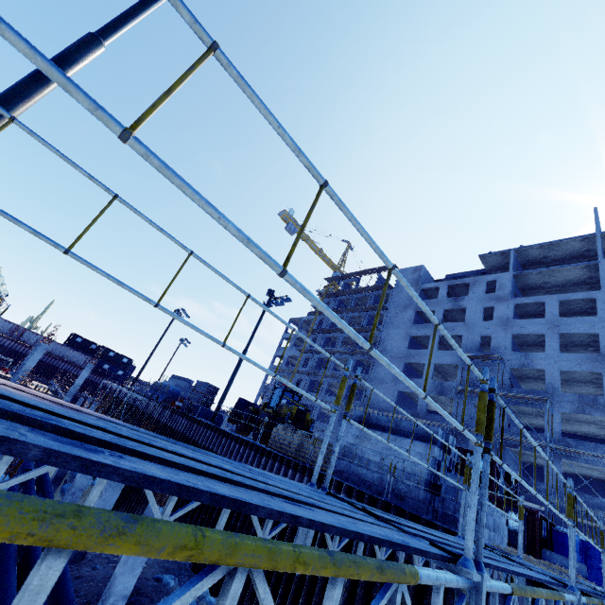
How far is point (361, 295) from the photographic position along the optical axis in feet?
176

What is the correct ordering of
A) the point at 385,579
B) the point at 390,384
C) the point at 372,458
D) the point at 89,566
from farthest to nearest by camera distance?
the point at 390,384 > the point at 89,566 > the point at 372,458 > the point at 385,579

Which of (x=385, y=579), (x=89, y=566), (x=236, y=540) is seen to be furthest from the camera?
(x=89, y=566)

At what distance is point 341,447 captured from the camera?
13.2 m

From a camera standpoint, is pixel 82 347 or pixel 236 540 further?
pixel 82 347

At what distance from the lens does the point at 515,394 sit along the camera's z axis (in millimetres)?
28812

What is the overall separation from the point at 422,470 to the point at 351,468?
3.06 metres

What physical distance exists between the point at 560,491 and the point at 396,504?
79.0 ft

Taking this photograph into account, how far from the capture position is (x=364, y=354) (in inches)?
1786

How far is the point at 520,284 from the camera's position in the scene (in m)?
38.3

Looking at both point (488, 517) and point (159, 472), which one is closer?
point (159, 472)

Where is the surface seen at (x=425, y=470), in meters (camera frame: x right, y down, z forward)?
(4.29, 5.83, 10.52)

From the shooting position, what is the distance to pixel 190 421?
21.4 metres

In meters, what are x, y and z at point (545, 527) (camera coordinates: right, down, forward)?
(15.89, 14.66, 19.75)

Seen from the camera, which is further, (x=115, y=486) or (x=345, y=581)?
(x=115, y=486)

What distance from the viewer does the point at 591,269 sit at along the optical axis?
32906 millimetres

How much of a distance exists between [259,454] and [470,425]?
2565 cm

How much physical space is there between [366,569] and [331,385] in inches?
2033

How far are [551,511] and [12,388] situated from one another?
35.0 m

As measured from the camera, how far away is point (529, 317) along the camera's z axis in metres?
36.9

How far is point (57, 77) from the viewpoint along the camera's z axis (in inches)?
28.3

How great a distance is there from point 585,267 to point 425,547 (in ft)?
143

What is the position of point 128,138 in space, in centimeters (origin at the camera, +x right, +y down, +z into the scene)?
(-47, -44, 81)
